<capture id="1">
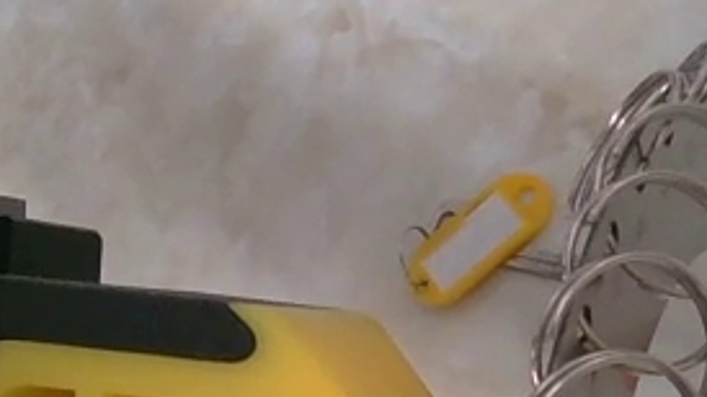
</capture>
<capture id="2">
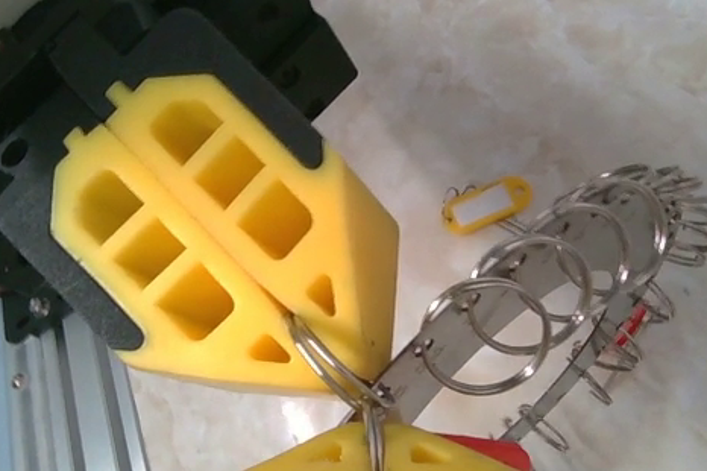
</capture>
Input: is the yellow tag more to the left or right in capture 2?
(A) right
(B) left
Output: A
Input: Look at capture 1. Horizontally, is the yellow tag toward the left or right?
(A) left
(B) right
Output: B
